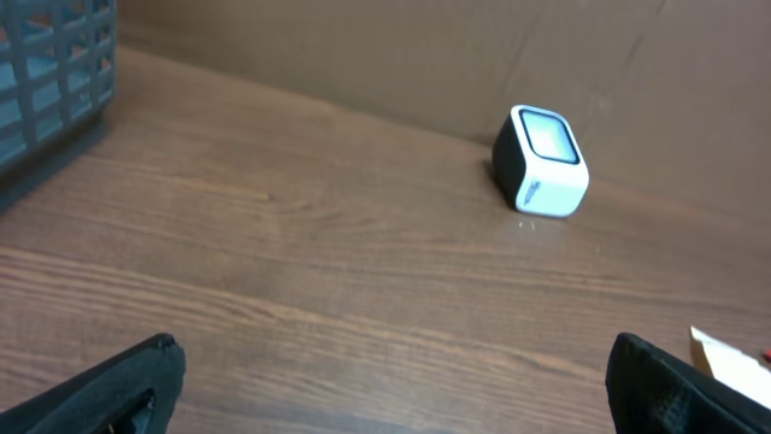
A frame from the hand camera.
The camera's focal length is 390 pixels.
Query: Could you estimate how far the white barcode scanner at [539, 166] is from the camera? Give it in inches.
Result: 17.6 inches.
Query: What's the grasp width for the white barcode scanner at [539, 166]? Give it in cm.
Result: 11.5 centimeters.
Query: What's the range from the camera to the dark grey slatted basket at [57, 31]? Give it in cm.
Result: 25.7 centimeters.
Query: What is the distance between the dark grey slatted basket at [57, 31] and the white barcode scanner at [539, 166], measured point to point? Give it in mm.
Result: 441 millimeters.
